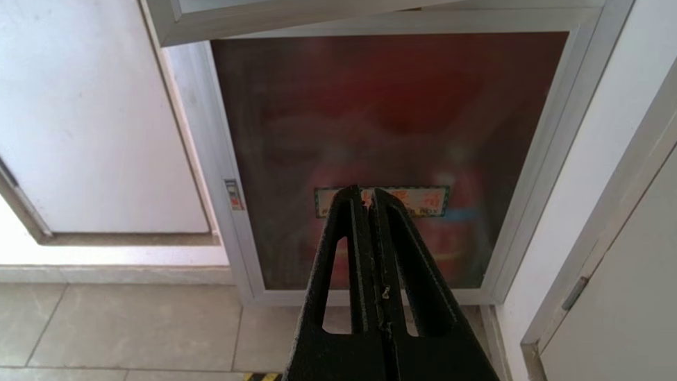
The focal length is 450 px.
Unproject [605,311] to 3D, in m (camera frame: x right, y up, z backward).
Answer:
(0.464, -0.211, -0.779)

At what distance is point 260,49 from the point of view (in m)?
0.73

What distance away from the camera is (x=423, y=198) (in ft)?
3.11

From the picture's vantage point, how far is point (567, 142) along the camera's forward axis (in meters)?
0.84

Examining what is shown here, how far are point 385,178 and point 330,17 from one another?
1.317 feet

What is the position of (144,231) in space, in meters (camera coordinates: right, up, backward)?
(-0.585, -0.123, -1.339)

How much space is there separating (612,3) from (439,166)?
37.1 cm

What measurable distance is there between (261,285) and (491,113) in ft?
2.27

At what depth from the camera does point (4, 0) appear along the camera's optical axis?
891 millimetres

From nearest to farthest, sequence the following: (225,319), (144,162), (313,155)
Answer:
(313,155)
(144,162)
(225,319)

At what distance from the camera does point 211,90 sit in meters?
0.78

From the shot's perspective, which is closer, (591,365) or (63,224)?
(591,365)

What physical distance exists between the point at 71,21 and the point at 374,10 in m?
0.69

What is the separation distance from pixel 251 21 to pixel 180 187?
2.537 feet

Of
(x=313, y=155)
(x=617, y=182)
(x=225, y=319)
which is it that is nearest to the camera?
(x=617, y=182)

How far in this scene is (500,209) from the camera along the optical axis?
973mm

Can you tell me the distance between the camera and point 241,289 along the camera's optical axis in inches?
45.49

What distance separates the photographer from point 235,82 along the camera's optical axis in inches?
30.30

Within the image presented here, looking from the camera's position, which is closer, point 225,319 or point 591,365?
point 591,365

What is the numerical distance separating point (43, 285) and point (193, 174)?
0.73 meters

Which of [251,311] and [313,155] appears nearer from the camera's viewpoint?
[313,155]

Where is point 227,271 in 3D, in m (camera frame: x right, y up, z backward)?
(-0.352, -0.256, -1.407)

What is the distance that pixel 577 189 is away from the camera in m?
0.83
